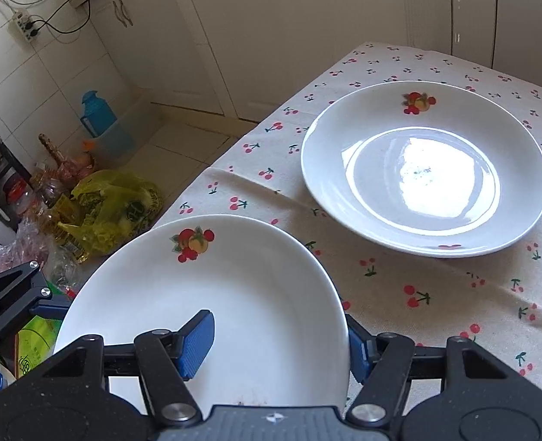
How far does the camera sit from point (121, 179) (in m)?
1.050

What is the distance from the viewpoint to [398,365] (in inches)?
2.79

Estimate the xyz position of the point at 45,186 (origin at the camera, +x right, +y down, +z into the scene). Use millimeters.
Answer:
(-921, -159, 1081)

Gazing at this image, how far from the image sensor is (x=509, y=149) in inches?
7.59

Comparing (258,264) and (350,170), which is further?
(350,170)

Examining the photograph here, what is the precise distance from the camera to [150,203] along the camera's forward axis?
1053 mm

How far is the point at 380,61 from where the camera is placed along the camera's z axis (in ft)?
1.128

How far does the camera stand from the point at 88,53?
4.278 ft

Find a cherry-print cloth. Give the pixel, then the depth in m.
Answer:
[415,285], 0.173 m

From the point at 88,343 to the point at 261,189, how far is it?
194mm

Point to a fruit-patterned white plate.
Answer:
(424, 164)

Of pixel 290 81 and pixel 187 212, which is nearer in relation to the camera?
pixel 187 212

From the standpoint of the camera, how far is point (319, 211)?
222mm

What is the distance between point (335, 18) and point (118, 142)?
1160 mm

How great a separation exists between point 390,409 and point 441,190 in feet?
0.633

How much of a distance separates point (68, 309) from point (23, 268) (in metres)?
0.062

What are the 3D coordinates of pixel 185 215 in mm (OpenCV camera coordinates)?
(-71, -5, 263)

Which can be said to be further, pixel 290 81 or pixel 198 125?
pixel 198 125

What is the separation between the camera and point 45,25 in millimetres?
1035
